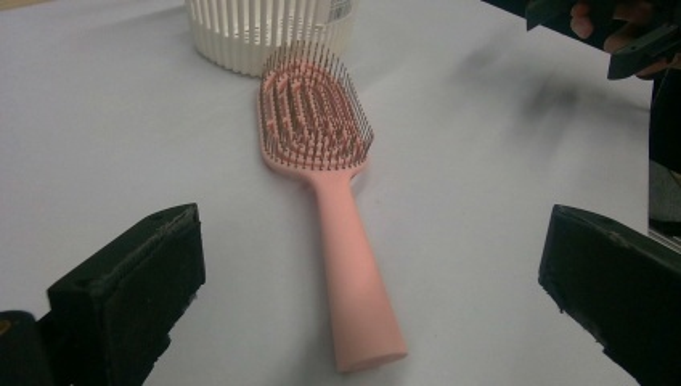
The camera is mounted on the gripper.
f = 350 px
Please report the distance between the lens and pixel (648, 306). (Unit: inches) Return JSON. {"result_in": 2.5}
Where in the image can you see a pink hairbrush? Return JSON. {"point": [341, 217]}
